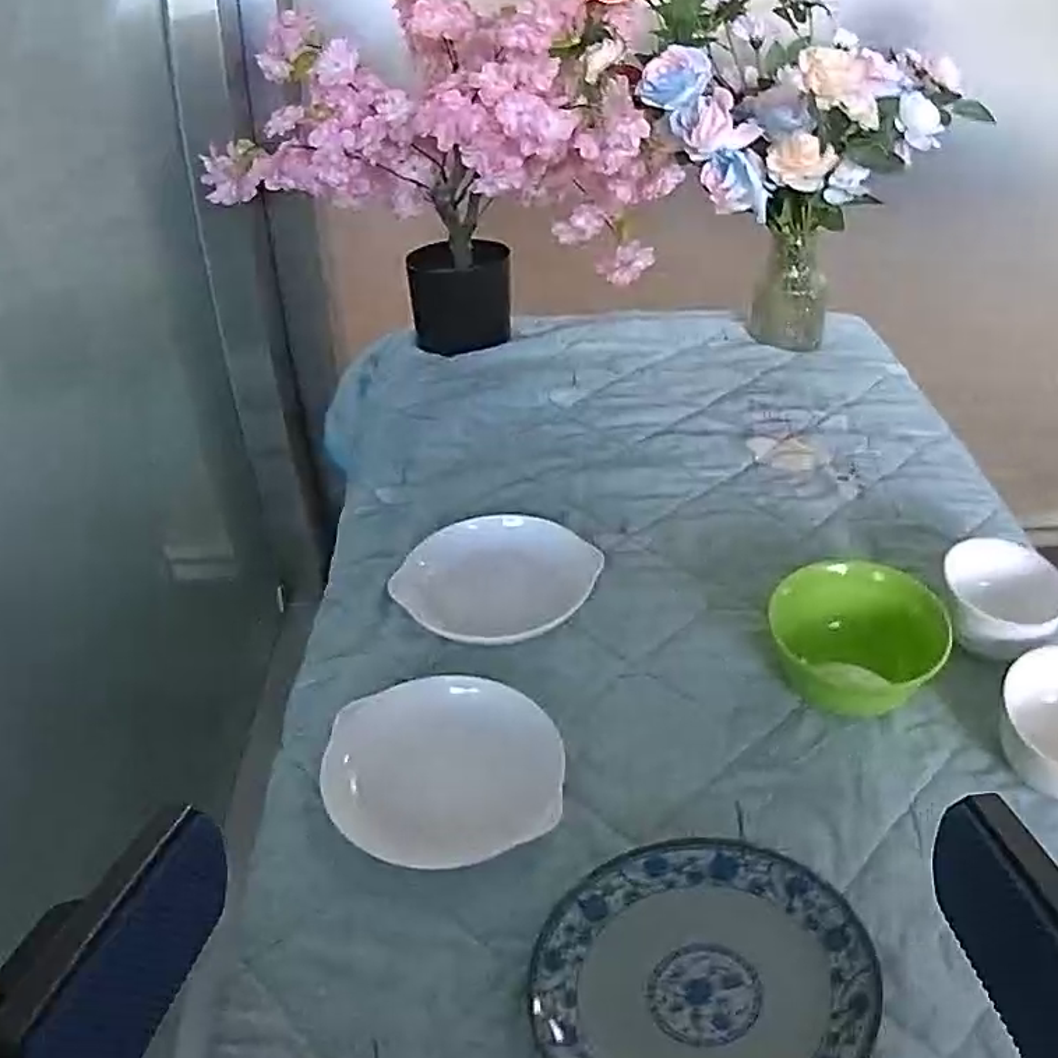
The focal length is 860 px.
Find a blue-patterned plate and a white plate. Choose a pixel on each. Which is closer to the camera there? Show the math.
Blue-patterned plate: pixel (701, 987), depth ≈ 39.5 cm
White plate: pixel (437, 772), depth ≈ 51.2 cm
Depths: 39.5 < 51.2
Closer: blue-patterned plate
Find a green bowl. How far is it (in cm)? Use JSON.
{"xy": [864, 634], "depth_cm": 57.9}
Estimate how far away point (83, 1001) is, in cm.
6.8
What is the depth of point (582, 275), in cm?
106.4
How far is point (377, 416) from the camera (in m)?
0.86
